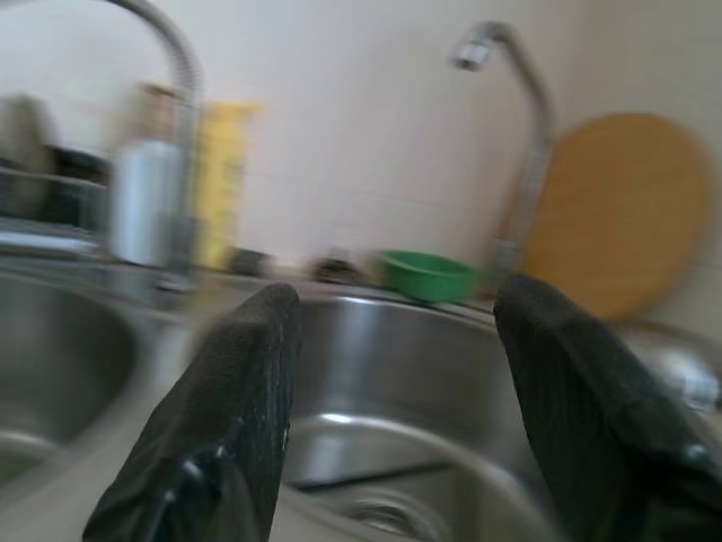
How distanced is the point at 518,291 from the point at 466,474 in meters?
0.48

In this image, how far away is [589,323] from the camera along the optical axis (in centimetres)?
7.3

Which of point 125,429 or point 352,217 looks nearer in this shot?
point 125,429

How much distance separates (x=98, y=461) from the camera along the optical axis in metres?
0.18

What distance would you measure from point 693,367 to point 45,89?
67.6 centimetres

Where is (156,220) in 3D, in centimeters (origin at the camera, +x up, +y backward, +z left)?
(4.7, -47.6, 21.2)

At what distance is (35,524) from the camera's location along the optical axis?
14.4 centimetres

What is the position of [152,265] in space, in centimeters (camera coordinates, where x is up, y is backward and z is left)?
(0.0, -48.9, 22.2)

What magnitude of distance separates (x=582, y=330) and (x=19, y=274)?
0.46 meters

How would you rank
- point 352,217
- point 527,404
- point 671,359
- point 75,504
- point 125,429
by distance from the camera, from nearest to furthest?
1. point 527,404
2. point 75,504
3. point 125,429
4. point 671,359
5. point 352,217

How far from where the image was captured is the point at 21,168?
16.84 inches

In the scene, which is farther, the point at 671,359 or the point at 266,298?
the point at 671,359

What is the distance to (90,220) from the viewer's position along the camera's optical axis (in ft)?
1.53

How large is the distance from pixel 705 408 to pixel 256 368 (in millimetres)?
464

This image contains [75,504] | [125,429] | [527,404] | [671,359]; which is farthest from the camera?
[671,359]

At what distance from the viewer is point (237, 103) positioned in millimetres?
519

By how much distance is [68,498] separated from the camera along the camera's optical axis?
6.16 inches

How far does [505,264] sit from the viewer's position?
25.47 inches

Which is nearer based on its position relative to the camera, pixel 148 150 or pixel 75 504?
pixel 75 504

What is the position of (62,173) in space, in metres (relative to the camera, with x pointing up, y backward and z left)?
(0.090, -0.447, 0.291)

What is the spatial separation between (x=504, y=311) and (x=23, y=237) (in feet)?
1.65

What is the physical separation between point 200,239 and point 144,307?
0.431 feet

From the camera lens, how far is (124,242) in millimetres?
475
